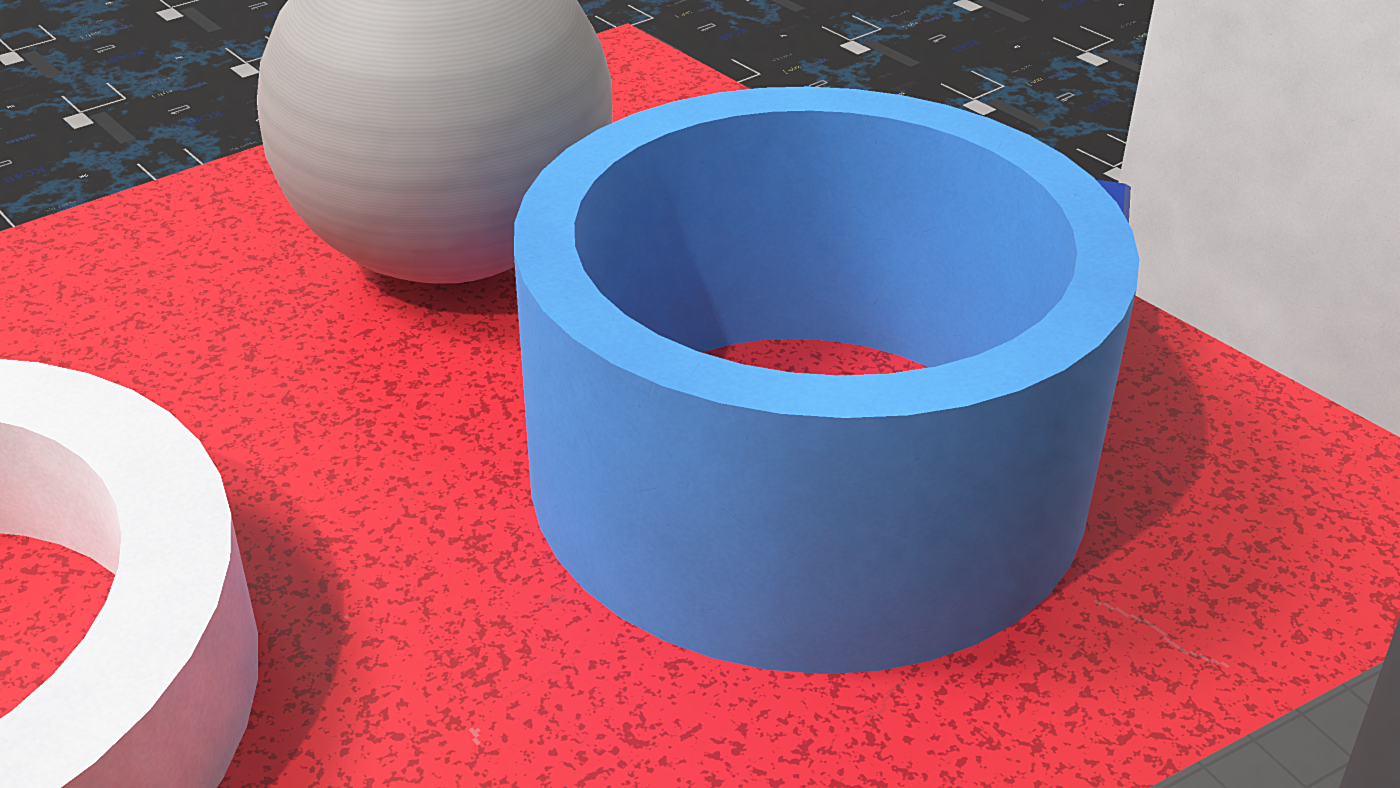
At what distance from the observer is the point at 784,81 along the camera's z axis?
2.15 m

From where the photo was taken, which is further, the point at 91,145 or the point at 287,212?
the point at 91,145

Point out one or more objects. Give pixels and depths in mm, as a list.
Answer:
- ball (425,123): 268 mm

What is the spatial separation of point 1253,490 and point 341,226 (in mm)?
166

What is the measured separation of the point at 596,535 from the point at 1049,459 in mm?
67

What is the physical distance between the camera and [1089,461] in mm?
235

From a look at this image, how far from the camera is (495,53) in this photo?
270 mm

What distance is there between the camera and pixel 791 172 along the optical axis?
0.28 meters

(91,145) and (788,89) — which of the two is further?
(91,145)

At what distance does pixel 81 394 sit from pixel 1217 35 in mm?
459

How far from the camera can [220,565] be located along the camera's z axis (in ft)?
0.70

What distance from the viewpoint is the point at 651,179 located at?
0.27 meters

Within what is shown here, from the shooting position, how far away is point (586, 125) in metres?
0.28

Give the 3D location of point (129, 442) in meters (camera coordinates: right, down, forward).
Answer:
(-0.085, 0.007, 0.234)

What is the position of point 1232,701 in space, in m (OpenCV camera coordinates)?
(0.077, 0.045, 0.228)

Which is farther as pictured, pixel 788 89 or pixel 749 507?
pixel 788 89

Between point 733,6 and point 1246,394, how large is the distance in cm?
214.4

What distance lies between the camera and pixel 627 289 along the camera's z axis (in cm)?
27.2
